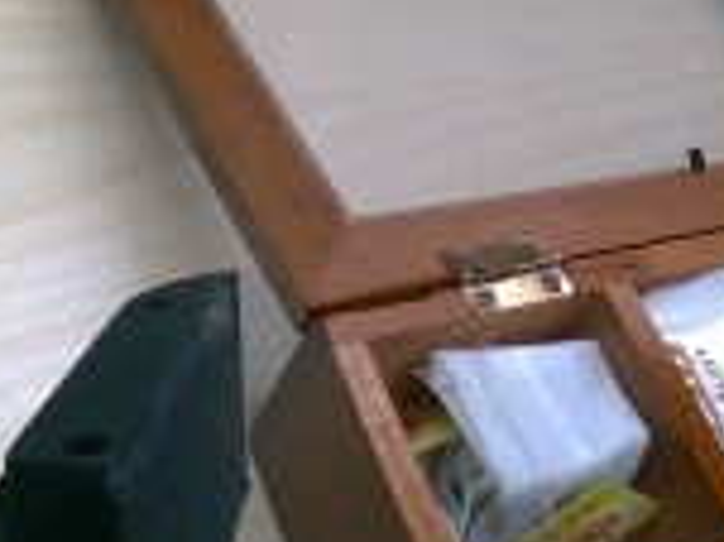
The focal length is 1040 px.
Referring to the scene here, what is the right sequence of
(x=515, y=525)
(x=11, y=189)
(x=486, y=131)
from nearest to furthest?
(x=515, y=525) → (x=11, y=189) → (x=486, y=131)

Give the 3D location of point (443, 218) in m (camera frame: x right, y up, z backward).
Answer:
(0.017, 0.010, -0.209)

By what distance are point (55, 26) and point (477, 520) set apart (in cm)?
16.5

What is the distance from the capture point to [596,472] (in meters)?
0.188

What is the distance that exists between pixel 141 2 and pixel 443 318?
0.341 ft

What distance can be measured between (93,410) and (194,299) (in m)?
0.019

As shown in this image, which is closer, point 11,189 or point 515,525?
point 515,525

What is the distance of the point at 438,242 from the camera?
0.665 ft

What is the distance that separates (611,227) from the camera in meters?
0.220

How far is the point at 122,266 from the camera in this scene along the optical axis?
0.233 meters

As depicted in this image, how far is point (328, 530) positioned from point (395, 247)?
54 mm

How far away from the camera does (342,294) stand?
0.186m

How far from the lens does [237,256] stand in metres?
0.245

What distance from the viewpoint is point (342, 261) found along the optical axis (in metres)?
0.192

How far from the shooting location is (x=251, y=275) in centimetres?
24.3

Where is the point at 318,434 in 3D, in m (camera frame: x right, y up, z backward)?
(-0.007, -0.029, -0.187)

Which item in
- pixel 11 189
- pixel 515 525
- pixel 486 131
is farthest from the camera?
pixel 486 131

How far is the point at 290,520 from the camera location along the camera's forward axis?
0.205m

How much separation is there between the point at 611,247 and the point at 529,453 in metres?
0.055

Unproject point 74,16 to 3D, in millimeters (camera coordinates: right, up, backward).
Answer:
(-72, 64, -269)

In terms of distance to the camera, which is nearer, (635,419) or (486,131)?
(635,419)

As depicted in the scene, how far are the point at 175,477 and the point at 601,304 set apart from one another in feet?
0.463
